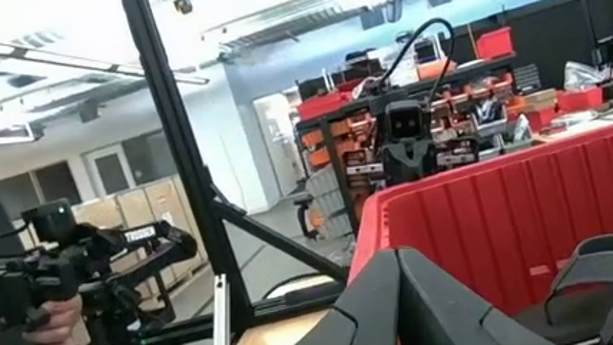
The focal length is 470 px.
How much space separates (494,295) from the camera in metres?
0.416

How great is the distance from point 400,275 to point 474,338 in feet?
0.086

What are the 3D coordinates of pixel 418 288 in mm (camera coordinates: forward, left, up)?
(79, -20, -20)

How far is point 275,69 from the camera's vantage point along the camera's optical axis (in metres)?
5.224

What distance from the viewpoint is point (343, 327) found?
0.066 meters

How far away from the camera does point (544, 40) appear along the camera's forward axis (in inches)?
128.87

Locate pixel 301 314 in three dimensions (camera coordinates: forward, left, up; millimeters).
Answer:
(627, 5, -193)

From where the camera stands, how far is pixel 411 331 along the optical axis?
0.082 m

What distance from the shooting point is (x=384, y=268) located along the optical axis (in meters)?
0.090

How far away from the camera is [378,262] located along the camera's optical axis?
0.093 metres

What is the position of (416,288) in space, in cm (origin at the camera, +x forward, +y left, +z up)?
(8.0, -2.0, -2.1)

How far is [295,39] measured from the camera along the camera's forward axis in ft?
17.111

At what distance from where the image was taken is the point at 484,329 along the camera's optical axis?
63mm
